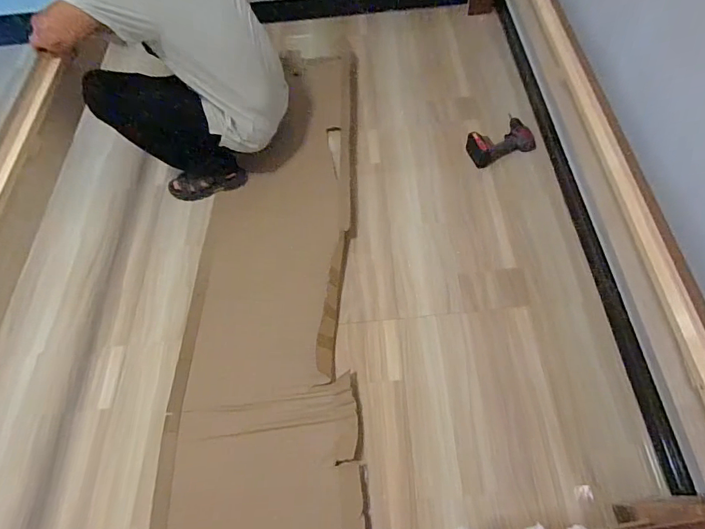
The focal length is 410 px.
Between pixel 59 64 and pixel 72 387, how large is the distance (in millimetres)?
923

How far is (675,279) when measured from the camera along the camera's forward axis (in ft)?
2.464

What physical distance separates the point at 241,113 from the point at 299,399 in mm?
901

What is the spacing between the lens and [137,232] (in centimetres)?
158.8

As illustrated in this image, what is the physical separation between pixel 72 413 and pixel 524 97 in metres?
2.071

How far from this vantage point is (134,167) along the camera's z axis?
5.559 feet

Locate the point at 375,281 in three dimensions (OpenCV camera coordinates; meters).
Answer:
(0.081, 0.056, 1.334)

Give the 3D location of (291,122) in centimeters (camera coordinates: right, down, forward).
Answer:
(-23.4, -56.8, 171.0)

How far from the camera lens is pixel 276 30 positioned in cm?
208.8

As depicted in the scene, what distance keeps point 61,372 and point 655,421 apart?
1680 mm

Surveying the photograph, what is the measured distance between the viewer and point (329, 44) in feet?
6.837

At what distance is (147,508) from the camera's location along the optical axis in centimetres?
107.7

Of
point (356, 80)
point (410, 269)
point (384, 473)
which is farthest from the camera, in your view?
point (356, 80)

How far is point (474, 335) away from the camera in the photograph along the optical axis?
1201 millimetres

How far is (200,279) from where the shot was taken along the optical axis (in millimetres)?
1407

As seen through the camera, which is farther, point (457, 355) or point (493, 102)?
point (493, 102)

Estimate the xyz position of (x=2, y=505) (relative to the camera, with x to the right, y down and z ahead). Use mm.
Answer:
(-909, 633, 1167)

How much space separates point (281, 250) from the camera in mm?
1409

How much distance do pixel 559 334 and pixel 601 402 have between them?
0.789 feet

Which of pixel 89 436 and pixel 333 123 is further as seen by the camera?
pixel 333 123

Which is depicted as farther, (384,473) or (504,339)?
(504,339)

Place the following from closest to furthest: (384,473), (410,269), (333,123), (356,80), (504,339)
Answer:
(384,473) < (504,339) < (410,269) < (333,123) < (356,80)

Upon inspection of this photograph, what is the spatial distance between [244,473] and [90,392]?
54.4 cm
